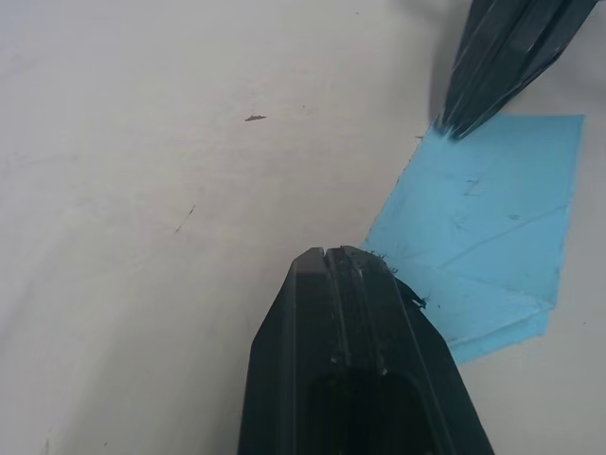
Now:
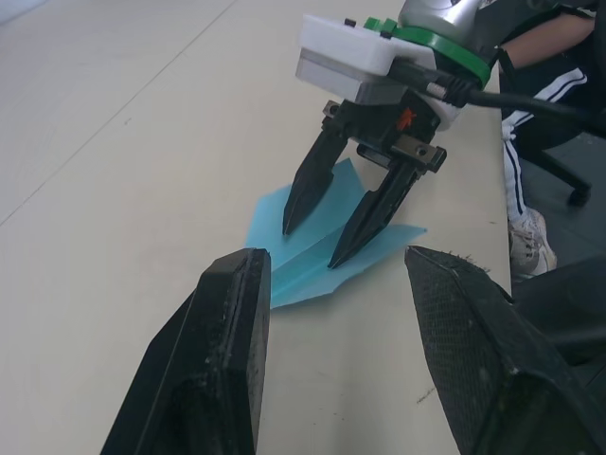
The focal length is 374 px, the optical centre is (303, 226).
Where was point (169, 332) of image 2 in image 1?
on the gripper
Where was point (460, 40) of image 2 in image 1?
out of view
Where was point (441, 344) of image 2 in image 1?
on the gripper
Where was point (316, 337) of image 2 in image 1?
hidden
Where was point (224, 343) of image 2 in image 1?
on the gripper
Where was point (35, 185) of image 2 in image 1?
out of view
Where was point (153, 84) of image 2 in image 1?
out of view
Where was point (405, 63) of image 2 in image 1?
moved
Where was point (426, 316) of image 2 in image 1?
on the gripper
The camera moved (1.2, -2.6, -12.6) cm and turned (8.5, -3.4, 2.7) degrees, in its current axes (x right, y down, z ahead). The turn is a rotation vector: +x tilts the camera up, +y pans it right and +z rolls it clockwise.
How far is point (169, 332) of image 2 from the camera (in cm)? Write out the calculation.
In image 1: it moves with the camera, so can't triangulate
Depth: about 6.5 cm
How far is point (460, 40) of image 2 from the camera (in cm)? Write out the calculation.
In image 1: out of view, so can't triangulate
Depth: about 19.3 cm
